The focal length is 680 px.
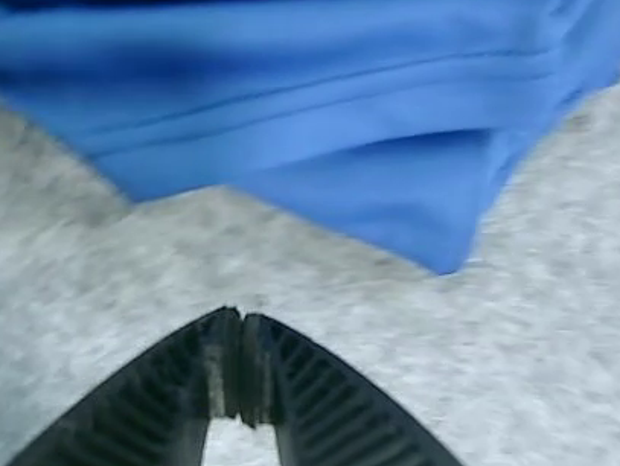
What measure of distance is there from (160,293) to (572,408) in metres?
0.124

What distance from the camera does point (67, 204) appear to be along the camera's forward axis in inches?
6.70

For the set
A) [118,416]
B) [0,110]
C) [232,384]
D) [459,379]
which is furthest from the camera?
[459,379]

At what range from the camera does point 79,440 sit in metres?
0.092

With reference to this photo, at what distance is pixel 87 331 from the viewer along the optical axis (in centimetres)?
17.8

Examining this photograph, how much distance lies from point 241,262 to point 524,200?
7.9cm

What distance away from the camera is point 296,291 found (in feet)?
0.606

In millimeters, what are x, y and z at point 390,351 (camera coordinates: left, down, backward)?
(-22, 33, -192)

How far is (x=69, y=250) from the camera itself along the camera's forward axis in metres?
0.173

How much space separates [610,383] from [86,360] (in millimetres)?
149

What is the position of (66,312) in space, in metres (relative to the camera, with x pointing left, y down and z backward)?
(0.062, 0.020, -0.176)

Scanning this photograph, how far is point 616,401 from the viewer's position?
205mm

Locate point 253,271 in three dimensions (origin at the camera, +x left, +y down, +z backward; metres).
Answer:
(0.015, 0.010, -0.182)

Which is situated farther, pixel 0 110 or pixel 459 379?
pixel 459 379

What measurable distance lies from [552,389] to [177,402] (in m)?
0.136

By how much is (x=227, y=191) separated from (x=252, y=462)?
0.250 feet

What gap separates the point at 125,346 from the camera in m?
0.181

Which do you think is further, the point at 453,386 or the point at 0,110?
the point at 453,386

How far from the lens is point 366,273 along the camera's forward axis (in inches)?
7.32

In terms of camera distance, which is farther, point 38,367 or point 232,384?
point 38,367

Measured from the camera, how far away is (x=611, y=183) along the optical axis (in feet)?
0.621

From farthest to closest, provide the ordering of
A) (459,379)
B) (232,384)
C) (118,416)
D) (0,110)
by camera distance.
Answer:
(459,379)
(0,110)
(232,384)
(118,416)

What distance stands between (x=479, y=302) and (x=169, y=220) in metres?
0.088
